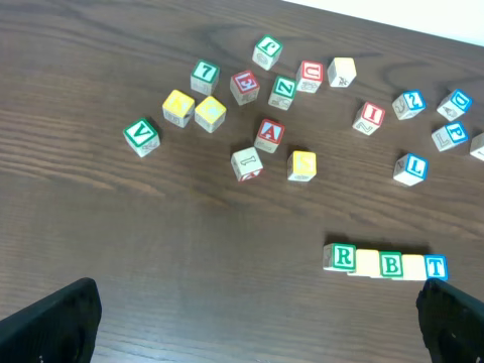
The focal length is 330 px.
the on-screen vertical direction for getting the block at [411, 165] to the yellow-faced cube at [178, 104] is up
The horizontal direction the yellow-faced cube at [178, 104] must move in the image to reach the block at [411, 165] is right.
